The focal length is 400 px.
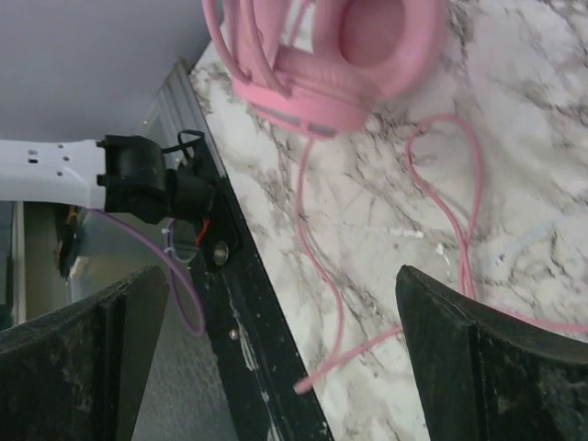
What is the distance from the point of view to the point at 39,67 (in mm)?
605

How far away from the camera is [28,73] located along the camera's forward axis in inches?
23.87

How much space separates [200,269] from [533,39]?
1.436 feet

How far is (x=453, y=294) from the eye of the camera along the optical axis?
0.108 m

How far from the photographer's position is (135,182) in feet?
1.420

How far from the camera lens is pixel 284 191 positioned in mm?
451

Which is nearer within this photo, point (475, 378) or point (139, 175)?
point (475, 378)

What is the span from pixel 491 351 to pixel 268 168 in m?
0.415

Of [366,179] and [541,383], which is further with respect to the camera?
[366,179]

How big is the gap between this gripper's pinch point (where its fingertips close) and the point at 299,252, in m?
0.271

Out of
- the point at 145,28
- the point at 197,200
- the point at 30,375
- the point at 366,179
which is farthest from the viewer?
the point at 145,28

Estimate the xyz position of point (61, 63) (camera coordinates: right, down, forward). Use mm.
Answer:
(-362, -244, 614)

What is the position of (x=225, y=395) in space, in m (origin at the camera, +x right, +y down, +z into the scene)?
(-0.080, 0.204, 0.462)

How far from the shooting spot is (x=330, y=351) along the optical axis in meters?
0.373

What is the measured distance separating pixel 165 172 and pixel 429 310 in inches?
16.41

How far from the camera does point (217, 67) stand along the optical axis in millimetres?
597

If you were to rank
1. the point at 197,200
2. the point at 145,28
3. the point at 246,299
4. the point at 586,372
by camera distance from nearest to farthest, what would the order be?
the point at 586,372 < the point at 246,299 < the point at 197,200 < the point at 145,28

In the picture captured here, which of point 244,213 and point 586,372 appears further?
point 244,213

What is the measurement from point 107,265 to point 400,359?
0.625 metres

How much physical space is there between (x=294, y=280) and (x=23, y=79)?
0.539 meters

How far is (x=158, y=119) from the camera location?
2.311 ft

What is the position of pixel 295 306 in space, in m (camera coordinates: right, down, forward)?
(0.001, 0.089, 0.412)

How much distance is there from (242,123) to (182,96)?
188mm

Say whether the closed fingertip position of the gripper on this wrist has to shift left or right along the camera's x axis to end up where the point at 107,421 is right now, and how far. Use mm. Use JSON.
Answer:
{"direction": "left", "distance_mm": 43}

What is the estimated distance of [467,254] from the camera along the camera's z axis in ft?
0.907

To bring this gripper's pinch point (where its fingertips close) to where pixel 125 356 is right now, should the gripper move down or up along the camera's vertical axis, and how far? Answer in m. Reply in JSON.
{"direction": "down", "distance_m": 0.019}

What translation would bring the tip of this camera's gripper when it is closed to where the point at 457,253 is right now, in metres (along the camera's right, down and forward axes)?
(0.130, 0.005, 0.154)
